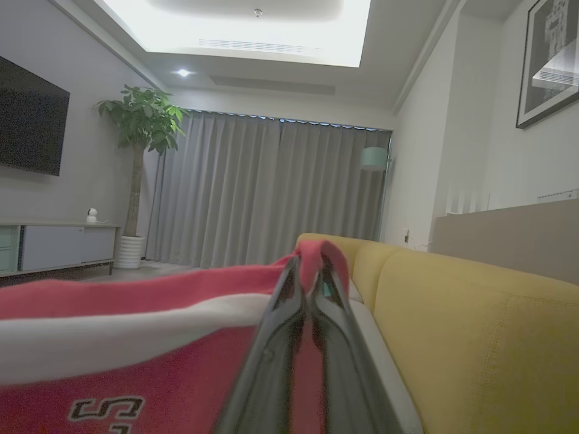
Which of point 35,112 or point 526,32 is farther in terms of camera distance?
point 35,112

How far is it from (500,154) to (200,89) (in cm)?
377.2

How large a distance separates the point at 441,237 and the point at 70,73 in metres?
3.31

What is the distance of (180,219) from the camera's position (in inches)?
162.12

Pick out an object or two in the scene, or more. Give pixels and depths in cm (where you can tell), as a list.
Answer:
- yellow sofa (492, 337): 50.1 cm
- garment (101, 361)

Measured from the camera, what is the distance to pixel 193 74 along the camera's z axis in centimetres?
391.3

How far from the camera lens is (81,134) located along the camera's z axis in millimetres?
2918

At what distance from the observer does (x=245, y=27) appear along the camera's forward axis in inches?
120.11

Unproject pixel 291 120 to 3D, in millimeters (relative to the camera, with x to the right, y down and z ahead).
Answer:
(32, -1269, 4029)

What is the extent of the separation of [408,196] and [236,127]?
258.8cm

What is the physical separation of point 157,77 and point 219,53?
122.2 centimetres

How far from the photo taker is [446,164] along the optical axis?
5.897 feet

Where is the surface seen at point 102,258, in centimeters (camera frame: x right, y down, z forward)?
(-176.3, 39.9, 285.6)

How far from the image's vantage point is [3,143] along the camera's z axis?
2.18 m

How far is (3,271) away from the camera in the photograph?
1978mm

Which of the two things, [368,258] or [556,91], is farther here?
[368,258]

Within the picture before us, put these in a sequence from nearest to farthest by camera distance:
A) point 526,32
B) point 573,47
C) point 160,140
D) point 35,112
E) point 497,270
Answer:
point 497,270 → point 573,47 → point 526,32 → point 35,112 → point 160,140

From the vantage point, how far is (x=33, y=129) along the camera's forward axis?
93.93 inches
